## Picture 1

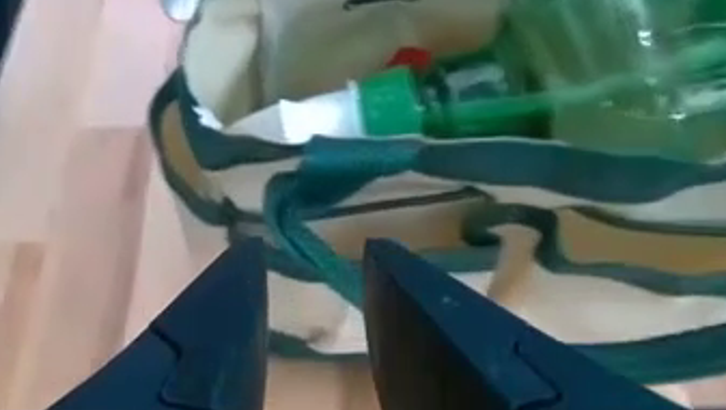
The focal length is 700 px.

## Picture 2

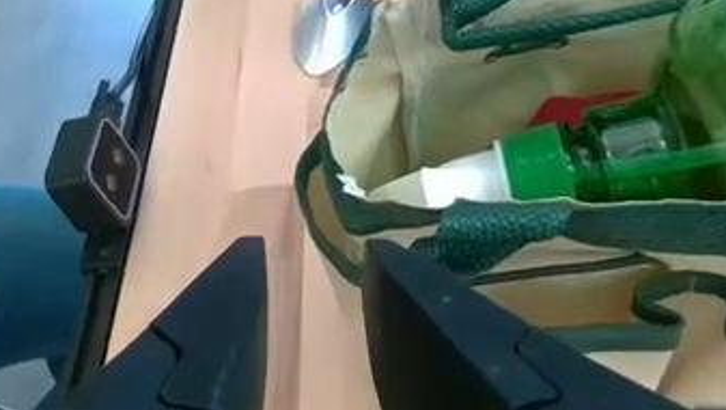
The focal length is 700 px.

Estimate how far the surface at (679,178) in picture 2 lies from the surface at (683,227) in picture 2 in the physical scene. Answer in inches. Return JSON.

{"value_in": 0.9}

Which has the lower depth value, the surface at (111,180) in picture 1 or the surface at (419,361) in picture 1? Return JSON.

{"value": "surface at (419,361) in picture 1"}

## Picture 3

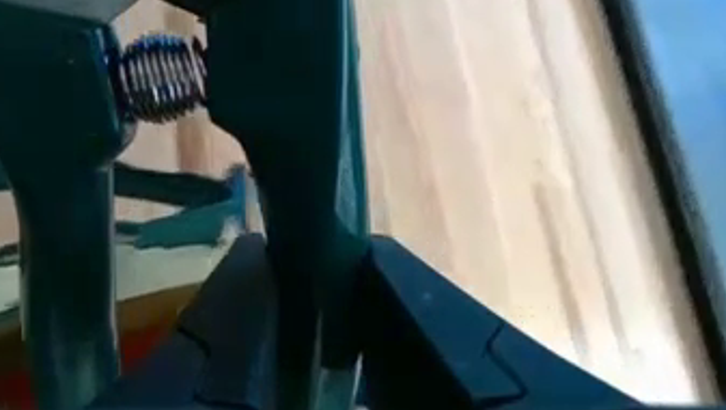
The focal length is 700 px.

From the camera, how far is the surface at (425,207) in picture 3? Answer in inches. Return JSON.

{"value_in": 17.4}

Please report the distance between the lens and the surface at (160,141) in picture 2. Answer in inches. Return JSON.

{"value_in": 16.1}

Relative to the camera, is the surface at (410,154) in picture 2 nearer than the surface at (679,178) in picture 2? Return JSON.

{"value": false}

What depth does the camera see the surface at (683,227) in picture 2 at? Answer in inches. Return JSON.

{"value_in": 6.3}

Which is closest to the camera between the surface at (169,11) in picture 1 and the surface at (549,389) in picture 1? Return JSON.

{"value": "surface at (549,389) in picture 1"}

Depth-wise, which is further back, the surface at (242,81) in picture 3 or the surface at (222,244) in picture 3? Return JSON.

{"value": "surface at (222,244) in picture 3"}

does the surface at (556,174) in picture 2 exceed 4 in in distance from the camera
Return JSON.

{"value": true}

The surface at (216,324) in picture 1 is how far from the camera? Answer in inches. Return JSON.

{"value_in": 2.9}

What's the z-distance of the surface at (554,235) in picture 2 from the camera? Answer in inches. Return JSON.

{"value_in": 6.3}

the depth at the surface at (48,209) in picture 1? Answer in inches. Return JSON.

{"value_in": 12.6}

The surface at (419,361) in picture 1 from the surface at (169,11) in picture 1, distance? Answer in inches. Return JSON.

{"value_in": 14.3}

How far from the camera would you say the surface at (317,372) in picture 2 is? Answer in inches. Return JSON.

{"value_in": 12.2}

